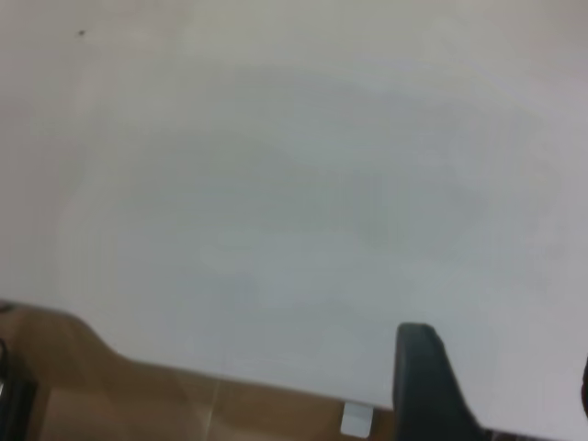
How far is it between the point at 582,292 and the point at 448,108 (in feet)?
0.601

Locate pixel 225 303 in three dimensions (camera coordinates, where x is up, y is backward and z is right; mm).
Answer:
(-60, -424, -48)

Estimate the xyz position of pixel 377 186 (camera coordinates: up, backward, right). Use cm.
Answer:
(3.2, -45.9, 7.2)

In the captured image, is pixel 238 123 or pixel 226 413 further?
pixel 226 413

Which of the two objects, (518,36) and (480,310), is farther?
(518,36)

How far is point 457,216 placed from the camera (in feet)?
1.480

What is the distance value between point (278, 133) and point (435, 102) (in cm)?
14.0

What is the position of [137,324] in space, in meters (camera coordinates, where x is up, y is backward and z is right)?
(-0.074, -0.418, -0.113)

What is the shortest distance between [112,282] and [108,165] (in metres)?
0.100

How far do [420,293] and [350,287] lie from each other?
0.053 meters

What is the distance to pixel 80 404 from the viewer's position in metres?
1.343

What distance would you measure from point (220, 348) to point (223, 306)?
0.103 ft

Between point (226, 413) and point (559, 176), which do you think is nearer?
point (559, 176)

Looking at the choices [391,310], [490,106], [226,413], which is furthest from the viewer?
[226,413]

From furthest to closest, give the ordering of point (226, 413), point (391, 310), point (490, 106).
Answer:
point (226, 413) > point (490, 106) > point (391, 310)

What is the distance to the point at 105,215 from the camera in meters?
0.448

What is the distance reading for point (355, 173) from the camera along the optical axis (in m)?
0.464

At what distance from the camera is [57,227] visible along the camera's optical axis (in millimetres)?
444

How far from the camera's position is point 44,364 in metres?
1.379

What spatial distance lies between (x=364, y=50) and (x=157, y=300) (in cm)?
28.5

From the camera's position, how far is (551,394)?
0.406 meters

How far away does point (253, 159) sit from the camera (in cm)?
46.7

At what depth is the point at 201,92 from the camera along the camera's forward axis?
0.489 metres
